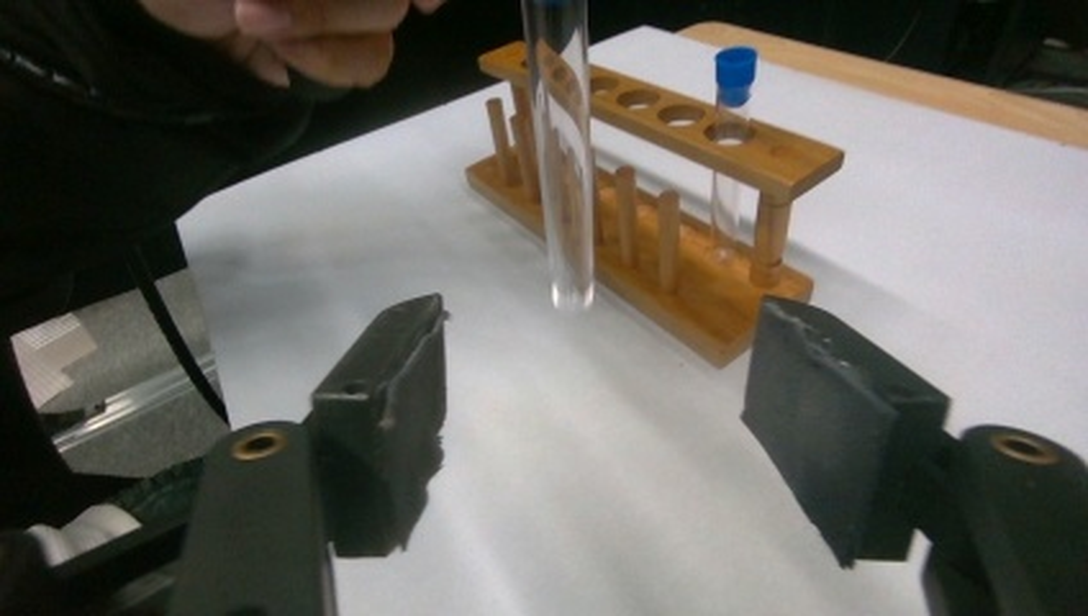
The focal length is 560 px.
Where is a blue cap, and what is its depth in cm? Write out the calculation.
Location: (735, 60)
Edges: (736, 47), (736, 106)
Span in pixels = 106 - 47 = 59 px
Real span ~ 2.3 cm
Distance = focal length * real span / span in pixels = 560 * 2.3 / 59 = 21.8 cm
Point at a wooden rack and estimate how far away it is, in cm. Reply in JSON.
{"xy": [696, 291], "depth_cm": 28.1}
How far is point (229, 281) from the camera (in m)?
0.374
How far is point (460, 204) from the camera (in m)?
0.400
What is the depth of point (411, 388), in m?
0.080
